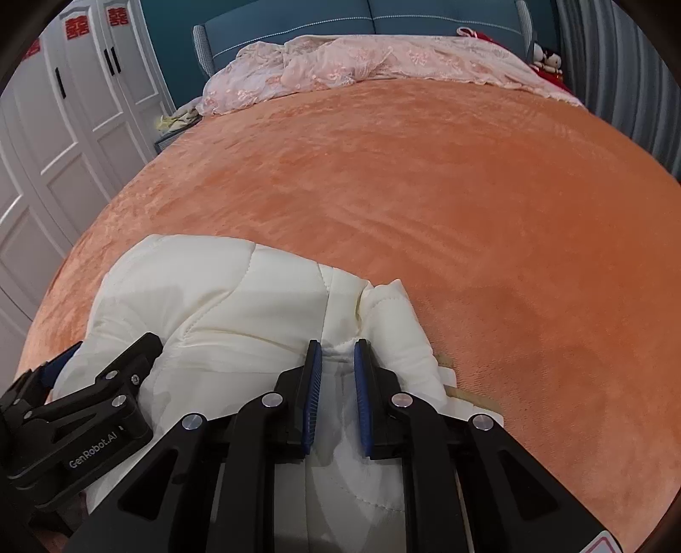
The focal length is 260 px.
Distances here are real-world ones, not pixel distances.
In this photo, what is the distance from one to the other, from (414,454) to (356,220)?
0.600 ft

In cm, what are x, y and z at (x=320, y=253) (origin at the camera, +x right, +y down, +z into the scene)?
(-1.6, -2.4, 19.3)

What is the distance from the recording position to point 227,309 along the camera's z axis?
12.0cm

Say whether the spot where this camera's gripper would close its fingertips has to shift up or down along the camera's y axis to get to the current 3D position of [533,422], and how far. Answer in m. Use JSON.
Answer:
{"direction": "down", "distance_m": 0.032}

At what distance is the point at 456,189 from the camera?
0.219 metres

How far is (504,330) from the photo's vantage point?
0.129m

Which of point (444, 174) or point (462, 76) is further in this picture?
point (462, 76)

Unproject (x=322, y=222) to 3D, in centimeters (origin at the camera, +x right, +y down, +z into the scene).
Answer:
(-1.7, -5.4, 21.7)

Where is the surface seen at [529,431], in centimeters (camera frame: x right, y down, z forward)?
(9.2, 7.1, 9.1)

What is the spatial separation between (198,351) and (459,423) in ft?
0.370

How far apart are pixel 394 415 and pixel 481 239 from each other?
15.4 cm

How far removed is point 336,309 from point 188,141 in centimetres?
85.8

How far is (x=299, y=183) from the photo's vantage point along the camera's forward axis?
27.2 cm

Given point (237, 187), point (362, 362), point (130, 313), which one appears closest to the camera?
point (362, 362)

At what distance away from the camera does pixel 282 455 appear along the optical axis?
0.211 feet

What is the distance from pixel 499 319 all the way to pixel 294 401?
12.2 cm

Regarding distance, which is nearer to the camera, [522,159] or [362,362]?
[362,362]

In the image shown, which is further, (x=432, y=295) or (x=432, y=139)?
(x=432, y=139)

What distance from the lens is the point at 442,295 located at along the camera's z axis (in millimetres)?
152

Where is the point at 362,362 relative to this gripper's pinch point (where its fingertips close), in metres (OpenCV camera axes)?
(0.007, -0.008, -0.031)

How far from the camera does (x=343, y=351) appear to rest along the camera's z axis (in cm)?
11.9

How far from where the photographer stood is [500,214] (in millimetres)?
189

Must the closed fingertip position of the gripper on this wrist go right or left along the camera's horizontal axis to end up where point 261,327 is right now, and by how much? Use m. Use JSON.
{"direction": "left", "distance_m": 0.038}

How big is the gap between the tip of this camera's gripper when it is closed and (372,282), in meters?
0.057

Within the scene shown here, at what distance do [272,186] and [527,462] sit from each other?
0.311 m

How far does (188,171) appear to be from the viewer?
411 mm

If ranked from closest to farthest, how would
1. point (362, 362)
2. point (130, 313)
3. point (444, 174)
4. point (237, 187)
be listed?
point (362, 362) → point (130, 313) → point (444, 174) → point (237, 187)
